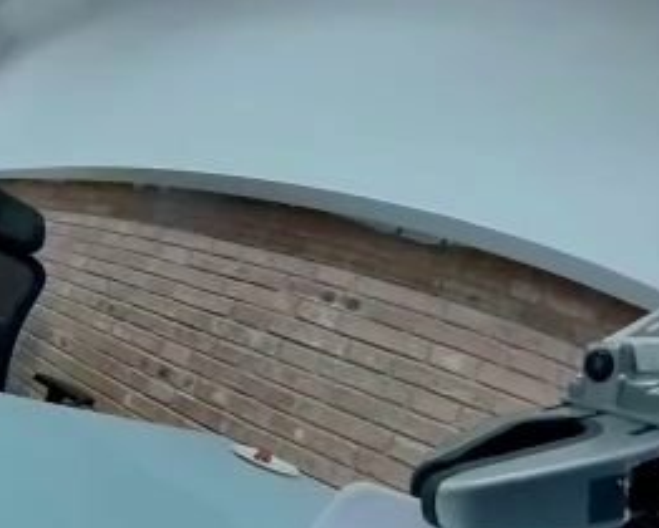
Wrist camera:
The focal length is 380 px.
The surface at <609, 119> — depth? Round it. Depth: 93 cm.
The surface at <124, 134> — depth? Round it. Depth: 147 cm.
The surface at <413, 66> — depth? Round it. Depth: 119 cm.
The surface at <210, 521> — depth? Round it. Depth: 31 cm.
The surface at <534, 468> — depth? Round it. Depth: 11 cm.
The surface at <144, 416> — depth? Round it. Depth: 98 cm.
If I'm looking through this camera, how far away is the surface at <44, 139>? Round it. It's roughly 177 cm from the lens.
